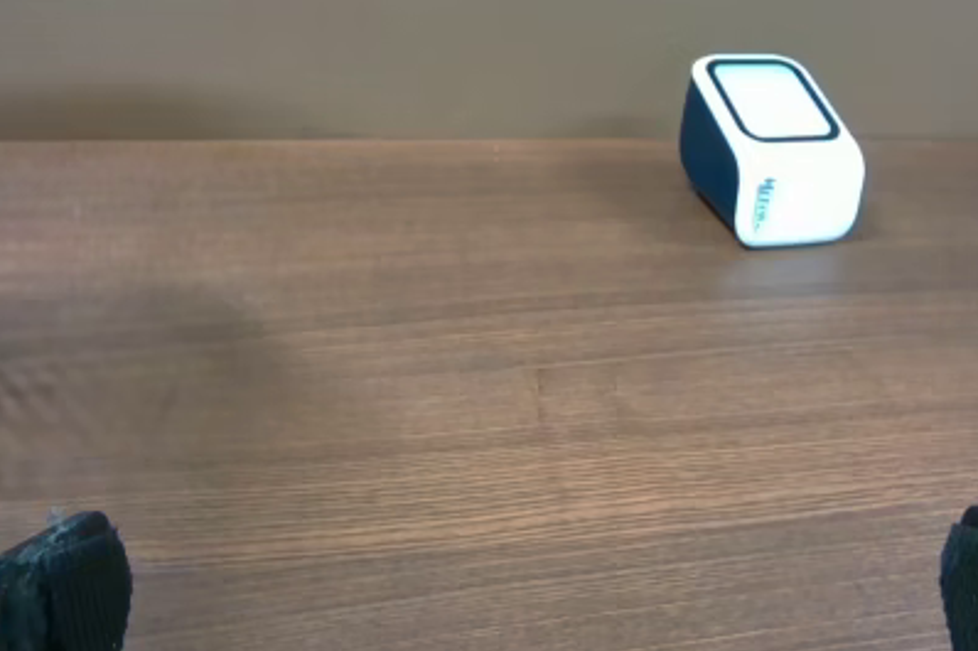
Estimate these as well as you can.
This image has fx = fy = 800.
Operator: How far apart are the jaw tips and the white barcode scanner in centimeters? Reply in plain English.
Robot: 42.1 centimeters away.
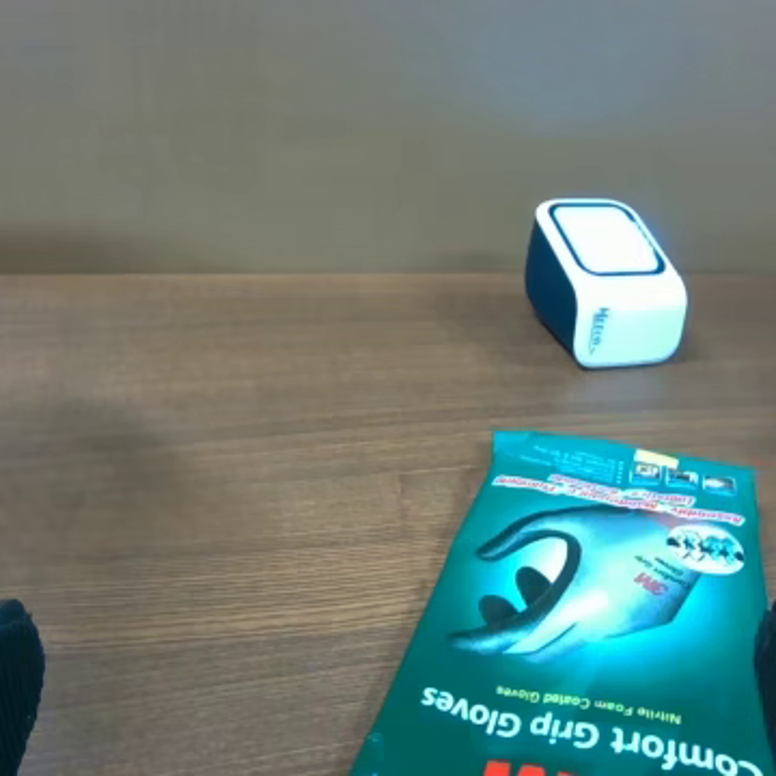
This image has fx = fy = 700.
Operator: How far apart are the jaw tips and the packet located at [576, 675] in centimeters? Reply in plain English.
Robot: 18.7 centimeters away.
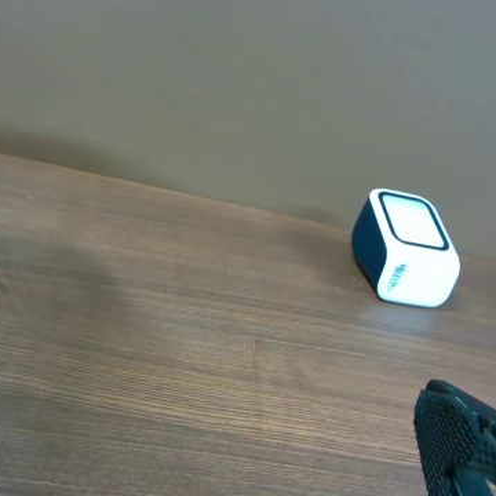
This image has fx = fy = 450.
Operator: How far apart are the jaw tips and the white barcode scanner in centimeters? Reply in plain English.
Robot: 44.2 centimeters away.
